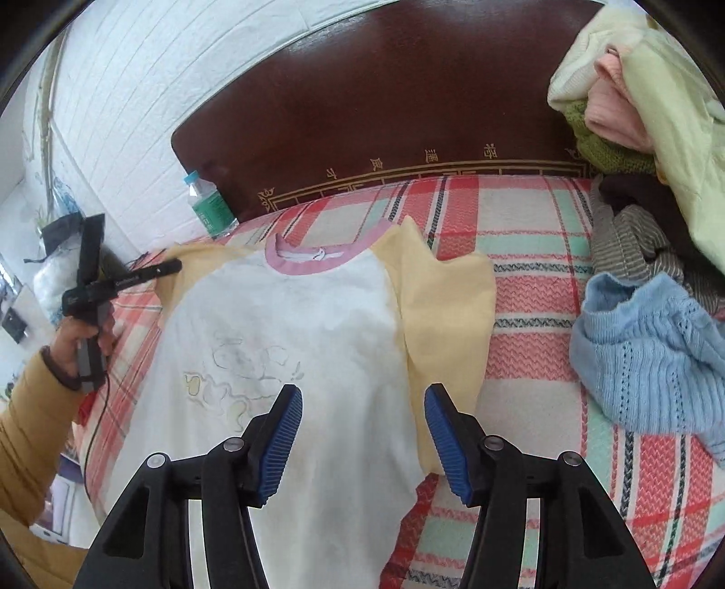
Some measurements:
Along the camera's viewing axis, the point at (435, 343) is 15.5 centimetres out.
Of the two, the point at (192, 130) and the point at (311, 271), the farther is the point at (192, 130).
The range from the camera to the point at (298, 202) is 41.6 centimetres.
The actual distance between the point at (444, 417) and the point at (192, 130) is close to 55.5 centimetres.
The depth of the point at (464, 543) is 9.6 centimetres.
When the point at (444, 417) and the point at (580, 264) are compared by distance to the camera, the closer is the point at (444, 417).
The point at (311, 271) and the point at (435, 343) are 13.4 centimetres apart.
